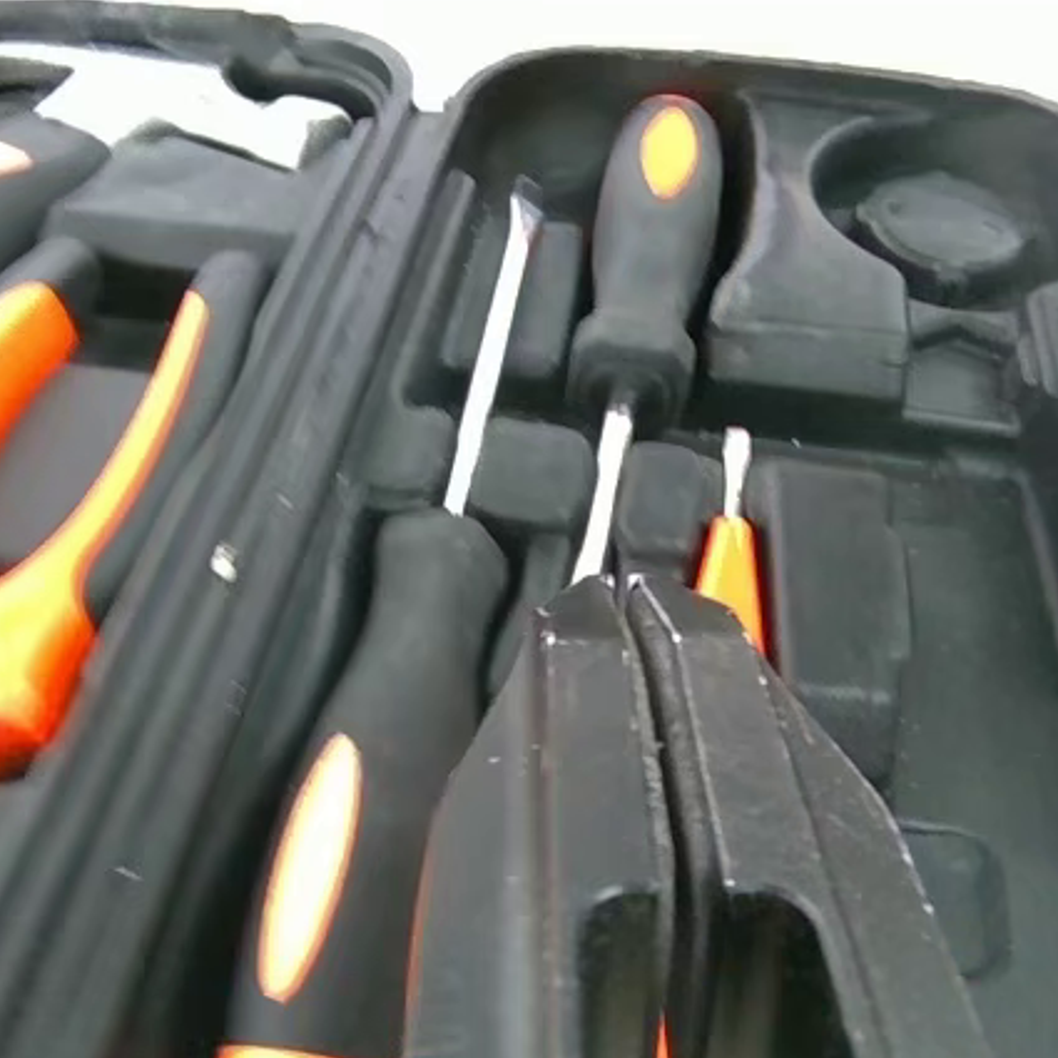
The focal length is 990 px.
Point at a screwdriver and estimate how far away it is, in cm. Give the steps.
Position in the image: (633, 357)
Edge pixels: (577, 331), (692, 349)
Size in the image = sqrt((692 - 577)**2 + (349 - 331)**2) = 116 px
Actual size ~ 2.0 cm
Distance = focal length * actual size / size in the image = 990 * 2.0 / 116 = 17.1 cm
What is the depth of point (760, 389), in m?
0.170
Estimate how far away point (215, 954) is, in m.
0.108
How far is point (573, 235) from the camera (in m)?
0.197
